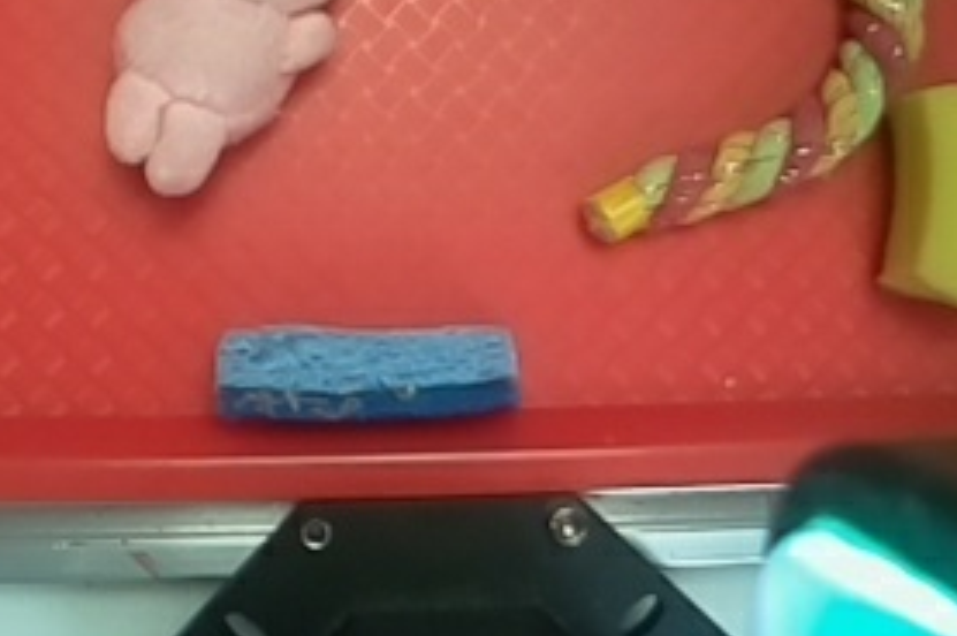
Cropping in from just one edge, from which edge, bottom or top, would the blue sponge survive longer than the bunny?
top
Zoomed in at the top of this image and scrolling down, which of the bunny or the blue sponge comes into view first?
the bunny
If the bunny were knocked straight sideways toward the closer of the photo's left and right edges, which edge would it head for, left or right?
left
